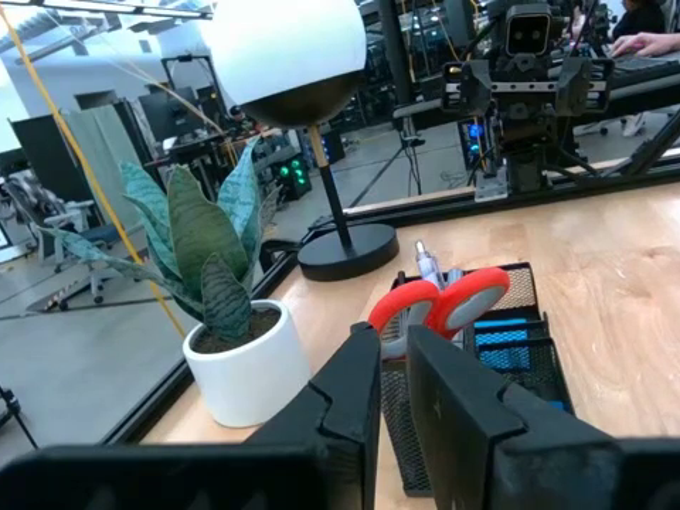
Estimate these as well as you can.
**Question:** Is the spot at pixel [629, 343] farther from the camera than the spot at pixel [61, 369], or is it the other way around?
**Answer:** the spot at pixel [61, 369]

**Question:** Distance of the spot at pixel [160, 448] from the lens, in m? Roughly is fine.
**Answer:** 0.03 meters

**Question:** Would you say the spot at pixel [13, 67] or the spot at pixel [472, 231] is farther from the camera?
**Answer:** the spot at pixel [13, 67]

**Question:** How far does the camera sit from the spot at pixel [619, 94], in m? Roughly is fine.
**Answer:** 1.06 meters

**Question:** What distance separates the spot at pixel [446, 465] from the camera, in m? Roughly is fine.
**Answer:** 0.08 meters

